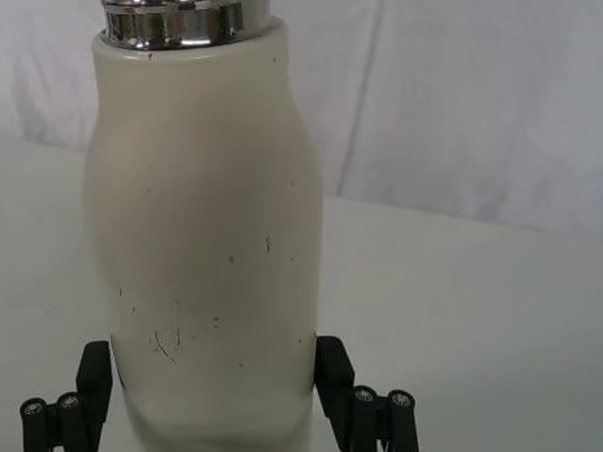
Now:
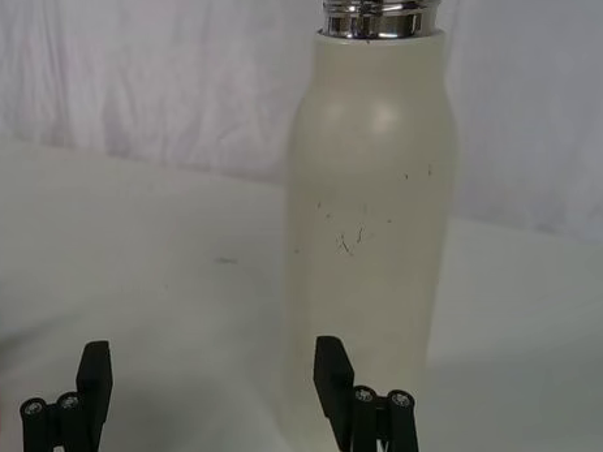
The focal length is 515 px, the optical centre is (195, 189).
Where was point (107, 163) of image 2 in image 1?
[16, 148]
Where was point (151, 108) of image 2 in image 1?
[64, 84]
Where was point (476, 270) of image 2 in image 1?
[407, 272]
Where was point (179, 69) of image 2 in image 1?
[89, 39]
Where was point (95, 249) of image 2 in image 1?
out of view
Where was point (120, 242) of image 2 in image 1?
[10, 252]
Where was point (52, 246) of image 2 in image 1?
out of view
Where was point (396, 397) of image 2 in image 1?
on the gripper
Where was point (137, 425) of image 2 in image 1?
out of view
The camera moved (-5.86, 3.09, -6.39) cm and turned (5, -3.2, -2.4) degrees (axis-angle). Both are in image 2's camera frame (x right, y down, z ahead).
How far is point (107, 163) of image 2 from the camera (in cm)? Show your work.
Match in image 1: (16, 148)
Lens distortion: small
Without the rotation = (16, 148) rotated by (-5, 3.2, 2.4) degrees = (49, 187)
Shift in x = 49 - 107 = -58 px
Pixels from centre = 49 - 195 = -146 px
Depth = (focal length · move right - pixels from centre · move ahead) / shift = (515 · (-5.86) - (-146) · (-6.39)) / (-58) = (-3017.9 - 932.94) / (-58) = -3950.84 / (-58) = 68.1 cm
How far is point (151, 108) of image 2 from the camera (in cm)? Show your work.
Match in image 1: (64, 84)
Lens distortion: small
Without the rotation = (64, 84) rotated by (-5, 3.2, 2.4) degrees = (99, 126)
Shift in x = 99 - 151 = -52 px
Pixels from centre = 99 - 195 = -96 px
Depth = (focal length · move right - pixels from centre · move ahead) / shift = (515 · (-5.86) - (-96) · (-6.39)) / (-52) = (-3017.9 - 613.44) / (-52) = -3631.34 / (-52) = 69.8 cm
